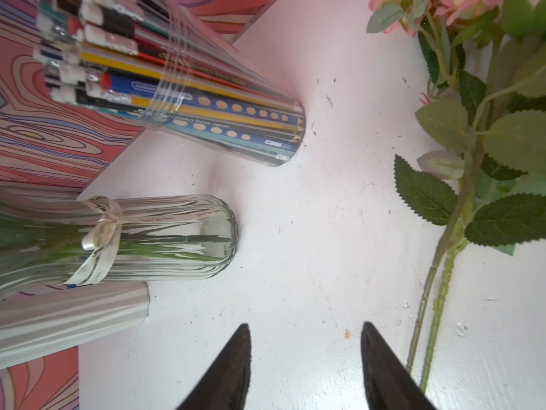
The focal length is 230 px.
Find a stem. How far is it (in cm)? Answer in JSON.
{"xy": [458, 248], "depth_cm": 16.8}
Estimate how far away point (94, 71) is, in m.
0.13
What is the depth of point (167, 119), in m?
0.17
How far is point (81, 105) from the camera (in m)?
0.14
